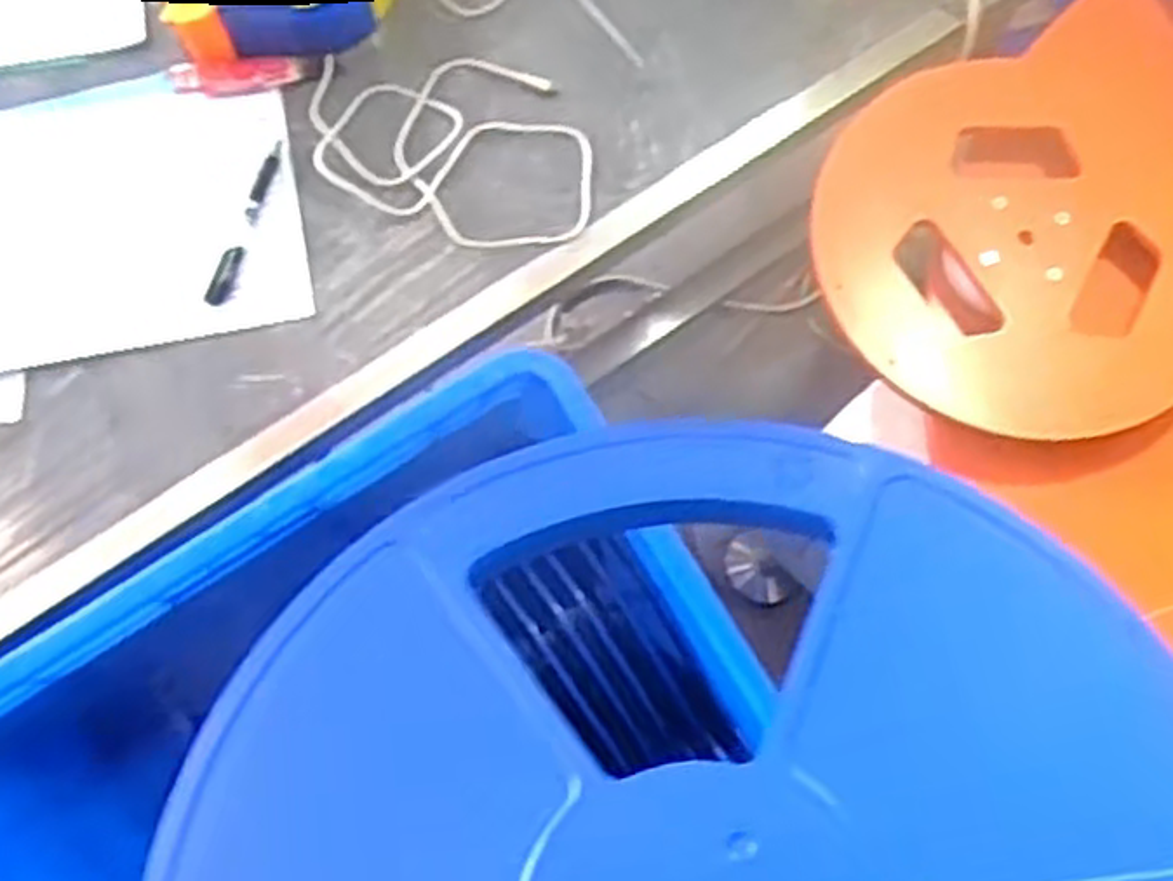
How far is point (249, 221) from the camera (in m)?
0.867
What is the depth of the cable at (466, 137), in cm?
89.7
